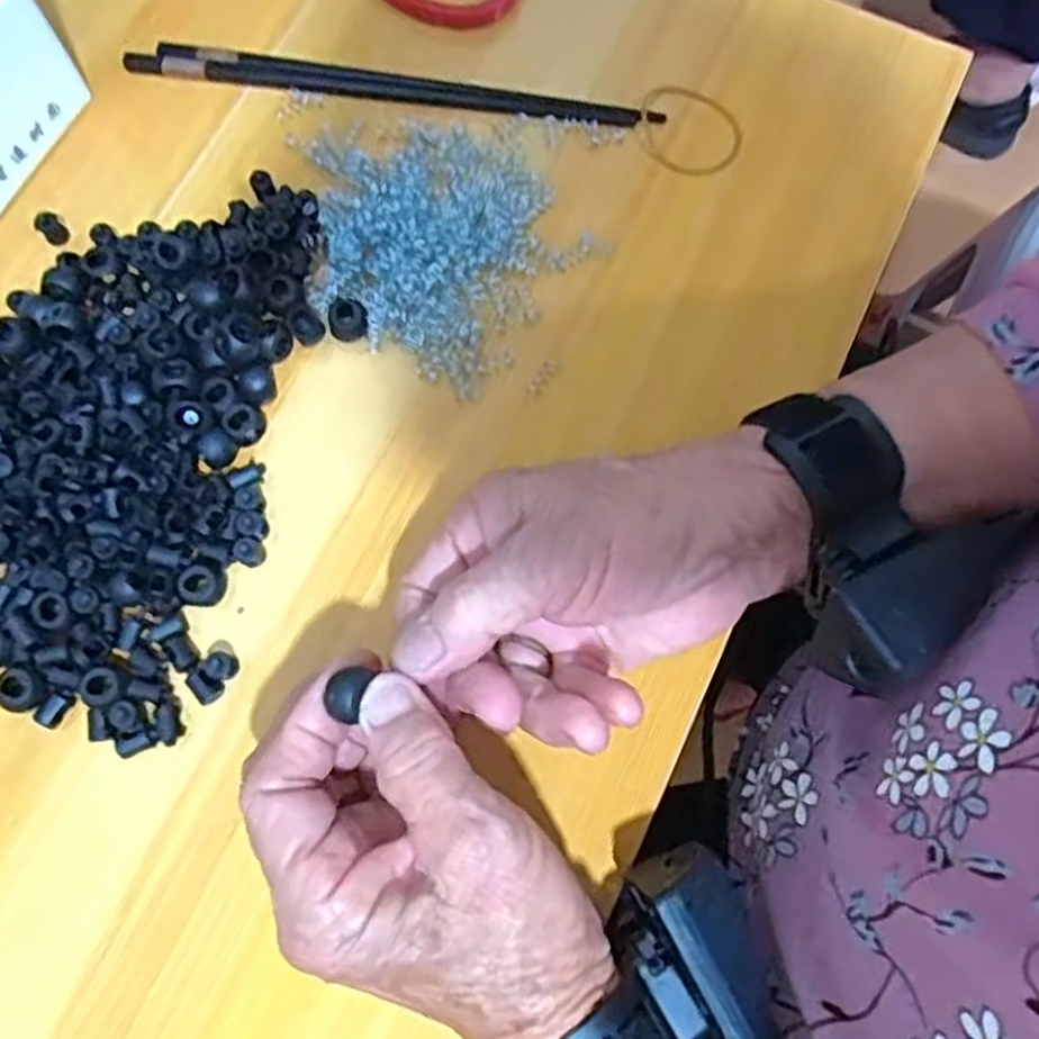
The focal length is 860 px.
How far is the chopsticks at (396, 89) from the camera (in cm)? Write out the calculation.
Edges: (123, 55), (665, 123)
Actual span ~ 25.3 cm
Span in the image = sqrt((665 - 123)**2 + (123 - 55)**2) = 546 px
Distance from the camera = focal length * actual span / span in the image = 860 * 25.3 / 546 = 39.8 cm
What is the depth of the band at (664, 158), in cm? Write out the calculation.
Edges: (640, 132), (742, 133)
Actual span ~ 4.7 cm
Span in the image = sqrt((742 - 640)**2 + (133 - 132)**2) = 102 px
Distance from the camera = focal length * actual span / span in the image = 860 * 4.7 / 102 = 39.6 cm
